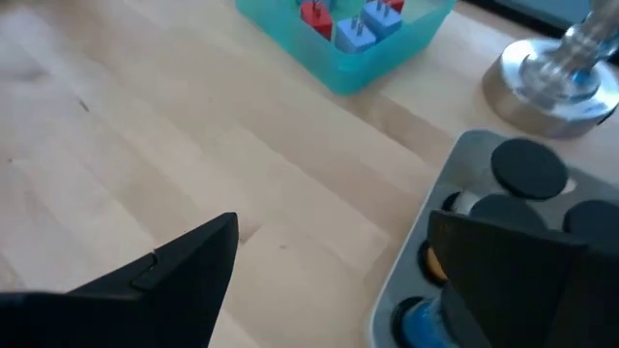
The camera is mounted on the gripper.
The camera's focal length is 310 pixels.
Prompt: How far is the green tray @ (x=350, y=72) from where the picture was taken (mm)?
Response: 333

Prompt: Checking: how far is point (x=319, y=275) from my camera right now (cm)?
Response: 27.2

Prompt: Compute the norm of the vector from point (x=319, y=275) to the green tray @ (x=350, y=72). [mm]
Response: 207

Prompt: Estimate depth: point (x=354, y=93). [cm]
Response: 37.6

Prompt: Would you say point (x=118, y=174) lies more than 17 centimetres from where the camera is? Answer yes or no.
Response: Yes.

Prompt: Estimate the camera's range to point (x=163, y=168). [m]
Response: 0.320

